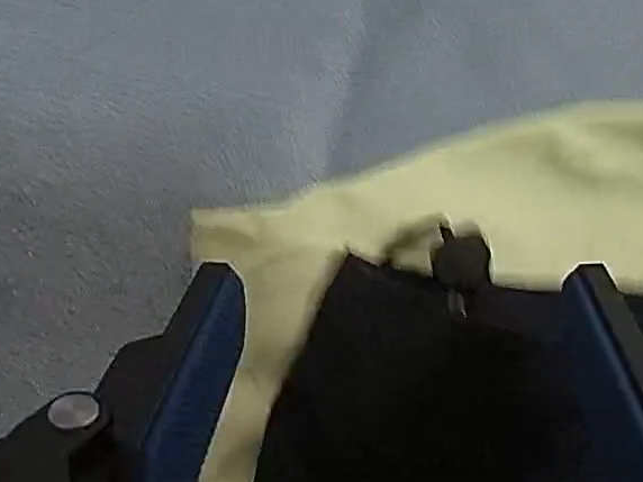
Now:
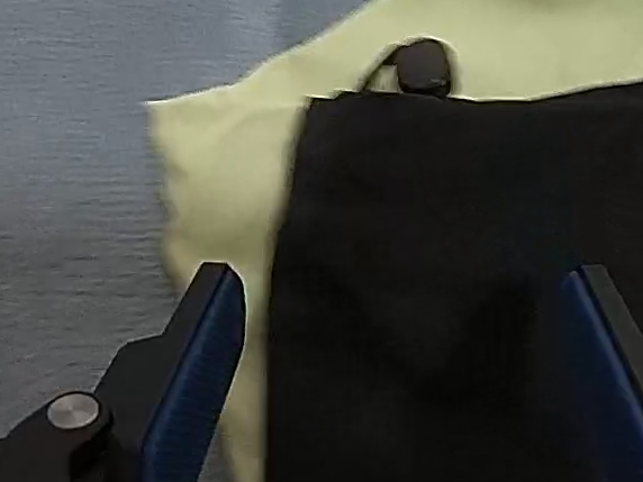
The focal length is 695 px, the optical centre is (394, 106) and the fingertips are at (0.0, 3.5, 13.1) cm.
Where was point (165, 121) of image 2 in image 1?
[202, 239]
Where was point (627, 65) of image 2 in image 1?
out of view
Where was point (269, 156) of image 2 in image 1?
[296, 294]
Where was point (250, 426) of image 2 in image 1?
out of view
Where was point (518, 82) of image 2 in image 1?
[545, 261]
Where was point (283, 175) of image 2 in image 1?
[306, 316]
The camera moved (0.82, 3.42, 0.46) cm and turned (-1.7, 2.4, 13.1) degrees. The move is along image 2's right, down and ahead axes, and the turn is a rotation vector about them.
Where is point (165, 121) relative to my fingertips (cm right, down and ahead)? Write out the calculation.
In image 1: (202, 239)
Lens distortion: small
Without the rotation = (202, 239) rotated by (1.7, -2.4, -13.1) degrees = (205, 263)
Disparity in y = 263 - 121 = 142 px
Pixels from centre = 263 - 106 = 157 px
Depth = (focal length * move down - pixels from centre * move ahead) / disparity = (695 * 3.42 - 157 * 0.46) / 142 = (2376.9 - 72.22) / 142 = 2304.68 / 142 = 16.2 cm
Right of the camera ≈ -5.6 cm
Down from the camera ≈ 0.4 cm
From the fingertips = (right, down, depth) - fingertips = (-5.6, 0.4, 16.2) - (0.0, 3.5, 13.1) = (-5.6, -3.1, 3.1) cm
Would the fingertips close on that exact spot? no
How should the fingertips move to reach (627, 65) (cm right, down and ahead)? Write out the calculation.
In image 1: out of view, so can't triangulate
Depth ≈ 19.6 cm
Right of the camera ≈ 6.9 cm
Down from the camera ≈ -1.2 cm
From the fingertips = (right, down, depth) - fingertips = (6.9, -1.2, 19.6) - (0.0, 3.5, 13.1) = (6.9, -4.7, 6.5) cm
Would the fingertips close on that exact spot? no
